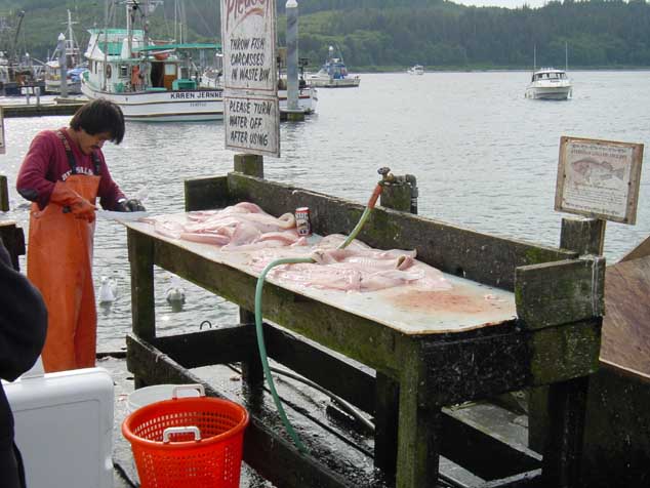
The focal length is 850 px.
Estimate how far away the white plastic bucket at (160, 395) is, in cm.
454.3
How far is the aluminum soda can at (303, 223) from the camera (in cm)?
512.9
